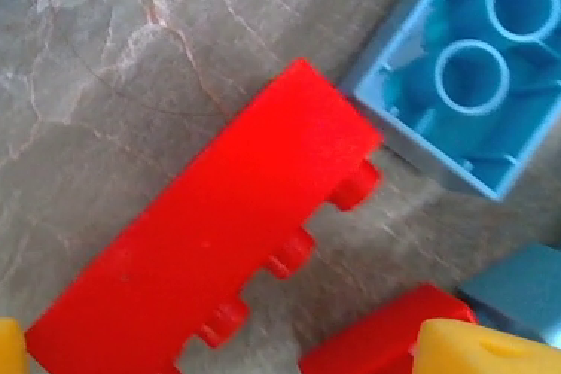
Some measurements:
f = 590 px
From which side of the photo should a sideways-moving cover start so that the upturned light blue brick near (500, 32) stays visible longer than the red brick near (204, 240), left or right?
1. left 2. right
-> 1. left
To line the upturned light blue brick near (500, 32) up vertically with the red brick near (204, 240) in the picture, must the upturned light blue brick near (500, 32) slide to the left?
1. yes 2. no
-> 1. yes
If each object's y is its pixel distance from the top edge of the image, which is nearer zero, the red brick near (204, 240) or the upturned light blue brick near (500, 32)?
1. the upturned light blue brick 2. the red brick
-> 1. the upturned light blue brick
